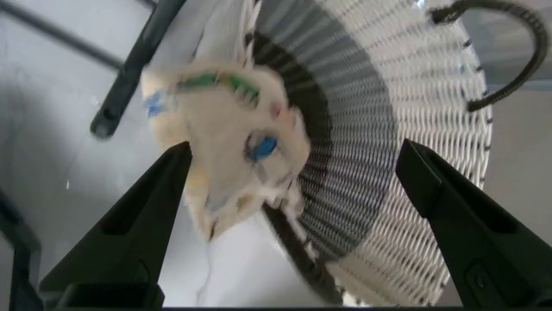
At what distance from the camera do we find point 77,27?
0.490 metres

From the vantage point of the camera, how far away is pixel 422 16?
329mm

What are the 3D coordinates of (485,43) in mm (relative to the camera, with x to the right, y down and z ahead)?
(241, -128, 315)

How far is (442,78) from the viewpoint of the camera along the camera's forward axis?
0.375 meters

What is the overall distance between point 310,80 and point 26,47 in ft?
1.638

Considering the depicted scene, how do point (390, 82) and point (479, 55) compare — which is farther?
point (390, 82)

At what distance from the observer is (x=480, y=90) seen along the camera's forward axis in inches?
13.79

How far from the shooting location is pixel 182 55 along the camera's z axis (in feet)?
1.913

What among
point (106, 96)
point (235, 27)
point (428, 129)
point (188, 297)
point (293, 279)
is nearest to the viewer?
point (235, 27)

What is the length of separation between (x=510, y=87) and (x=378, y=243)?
29.6 centimetres

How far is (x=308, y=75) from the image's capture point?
565 mm

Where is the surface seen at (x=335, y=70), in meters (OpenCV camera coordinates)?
(0.111, -0.155, 0.508)

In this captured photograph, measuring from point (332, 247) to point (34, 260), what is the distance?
1.446 feet

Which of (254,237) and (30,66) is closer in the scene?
(30,66)

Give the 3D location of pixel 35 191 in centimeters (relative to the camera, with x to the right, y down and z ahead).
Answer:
(-41.9, 6.3, 48.7)

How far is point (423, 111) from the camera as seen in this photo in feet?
1.413

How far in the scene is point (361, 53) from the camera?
1.432 feet

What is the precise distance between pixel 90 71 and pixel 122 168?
0.189 metres

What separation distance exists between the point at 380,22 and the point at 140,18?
446 mm

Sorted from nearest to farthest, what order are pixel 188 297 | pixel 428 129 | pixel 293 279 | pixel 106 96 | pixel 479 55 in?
pixel 479 55, pixel 428 129, pixel 106 96, pixel 188 297, pixel 293 279

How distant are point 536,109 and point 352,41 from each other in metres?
0.782

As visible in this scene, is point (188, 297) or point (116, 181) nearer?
point (116, 181)

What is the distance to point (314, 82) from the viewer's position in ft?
1.881
